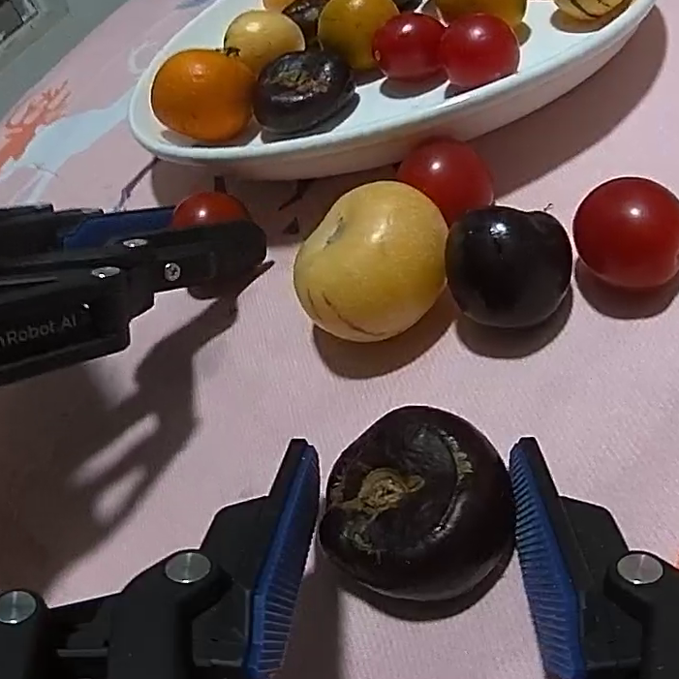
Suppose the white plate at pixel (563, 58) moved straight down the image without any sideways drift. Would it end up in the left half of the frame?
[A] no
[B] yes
[A]
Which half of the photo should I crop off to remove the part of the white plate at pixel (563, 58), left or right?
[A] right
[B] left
[A]
